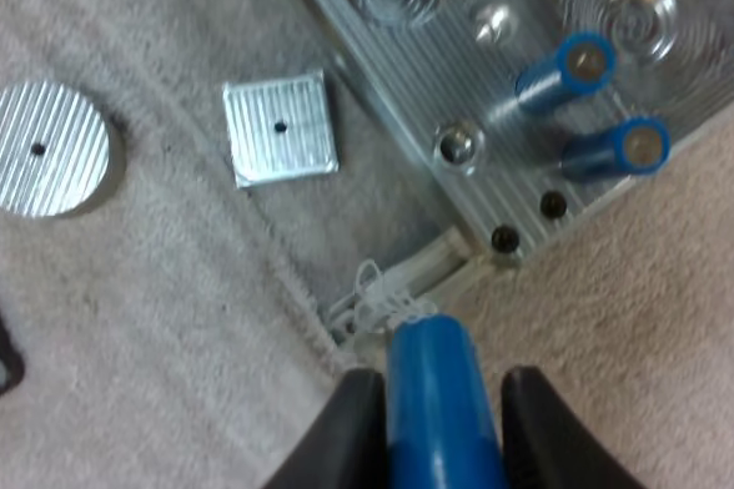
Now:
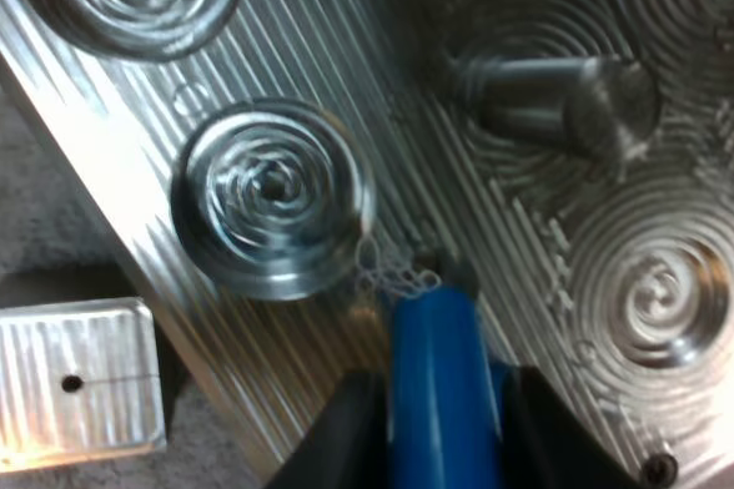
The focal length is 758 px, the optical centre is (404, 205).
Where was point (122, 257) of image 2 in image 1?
[313, 12]
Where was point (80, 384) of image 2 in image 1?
[284, 128]
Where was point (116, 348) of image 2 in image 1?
[303, 104]
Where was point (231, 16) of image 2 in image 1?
out of view
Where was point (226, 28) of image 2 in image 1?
out of view
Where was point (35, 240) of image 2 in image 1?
[243, 71]
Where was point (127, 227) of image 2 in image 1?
out of view
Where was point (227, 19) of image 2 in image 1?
out of view
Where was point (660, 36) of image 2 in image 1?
out of view
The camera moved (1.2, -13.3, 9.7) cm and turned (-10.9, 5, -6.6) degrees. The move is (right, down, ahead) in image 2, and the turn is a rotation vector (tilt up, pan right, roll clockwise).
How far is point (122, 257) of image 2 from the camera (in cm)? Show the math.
Same point in image 1: (313, 12)
Lens distortion: small
With the camera's turn undone = (313, 12) rotated by (10.9, -5, 6.6) degrees = (270, -170)
Disparity in y = -170 − 257 = -427 px
Pixels from centre = -170 − 205 = -375 px
Depth = (focal length × move down − pixels from centre × move ahead) ÷ disparity = (758 × (-13.3) − (-375) × 9.7) ÷ (-427) = (-10081.4 − (-3637.5)) ÷ (-427) = -6443.9 ÷ (-427) = 15.1 cm
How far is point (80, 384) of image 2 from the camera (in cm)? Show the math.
Same point in image 1: (284, 128)
Lens distortion: small
With the camera's turn undone = (284, 128) rotated by (10.9, -5, 6.6) degrees = (228, -43)
Disparity in y = -43 − 384 = -427 px
Pixels from centre = -43 − 205 = -248 px
Depth = (focal length × move down − pixels from centre × move ahead) ÷ disparity = (758 × (-13.3) − (-248) × 9.7) ÷ (-427) = (-10081.4 − (-2405.6)) ÷ (-427) = -7675.8 ÷ (-427) = 18.0 cm
